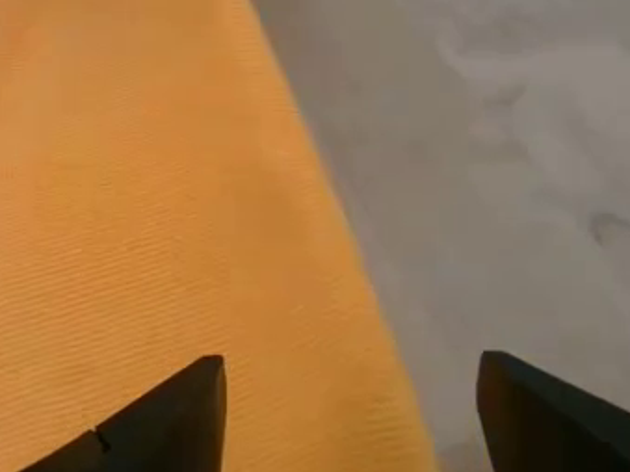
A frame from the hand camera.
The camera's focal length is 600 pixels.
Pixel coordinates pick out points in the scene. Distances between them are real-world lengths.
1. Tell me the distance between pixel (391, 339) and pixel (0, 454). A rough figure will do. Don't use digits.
four inches
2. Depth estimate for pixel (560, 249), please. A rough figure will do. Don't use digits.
six inches
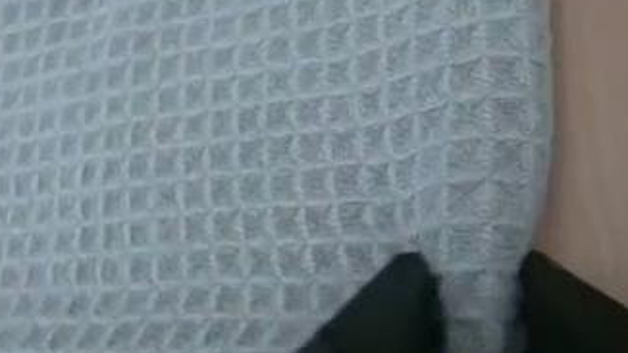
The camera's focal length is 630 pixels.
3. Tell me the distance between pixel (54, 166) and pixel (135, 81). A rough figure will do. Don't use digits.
one inch
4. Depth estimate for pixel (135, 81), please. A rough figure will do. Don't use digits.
six inches
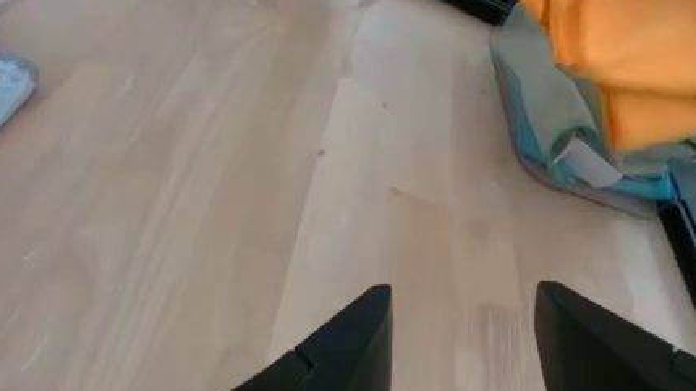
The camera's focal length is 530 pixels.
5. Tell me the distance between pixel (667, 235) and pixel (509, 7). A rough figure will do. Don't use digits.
twelve inches
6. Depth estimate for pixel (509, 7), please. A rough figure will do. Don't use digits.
twenty-two inches
